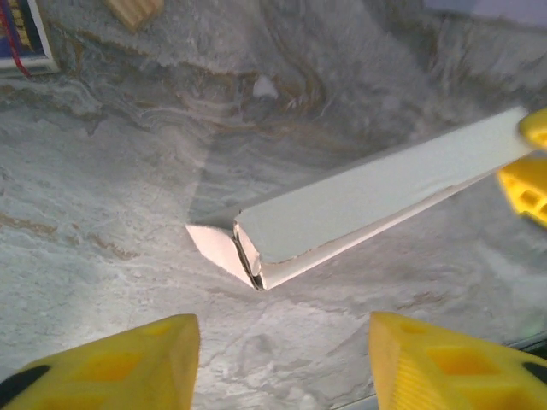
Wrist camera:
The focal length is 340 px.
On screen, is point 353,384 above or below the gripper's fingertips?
below
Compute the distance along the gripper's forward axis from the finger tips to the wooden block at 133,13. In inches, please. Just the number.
7.3
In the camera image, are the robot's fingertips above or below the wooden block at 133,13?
below
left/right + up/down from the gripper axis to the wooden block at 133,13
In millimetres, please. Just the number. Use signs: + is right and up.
-99, 92
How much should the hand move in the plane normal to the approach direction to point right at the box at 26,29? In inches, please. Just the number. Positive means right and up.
-5.9, 3.2
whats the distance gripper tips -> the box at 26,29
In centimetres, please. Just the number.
22.7
